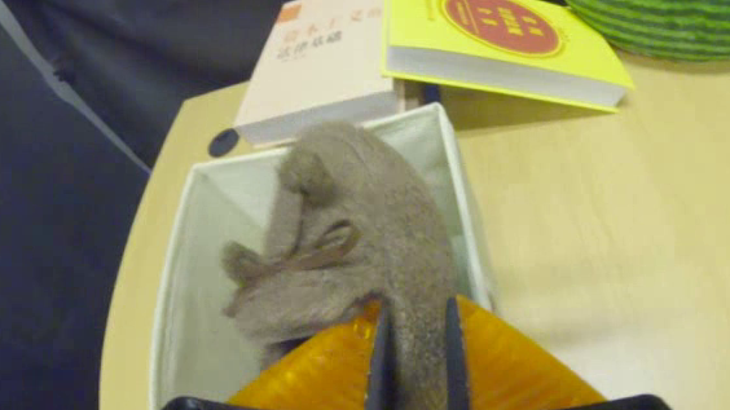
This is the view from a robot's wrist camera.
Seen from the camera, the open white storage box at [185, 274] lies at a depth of 0.245 m.
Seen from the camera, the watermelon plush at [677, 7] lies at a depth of 0.292 m.
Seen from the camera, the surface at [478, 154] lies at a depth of 0.405 m.
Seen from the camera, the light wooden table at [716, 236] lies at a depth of 0.262 m.
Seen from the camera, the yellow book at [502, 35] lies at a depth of 0.346 m.
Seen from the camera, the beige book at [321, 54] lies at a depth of 0.399 m.
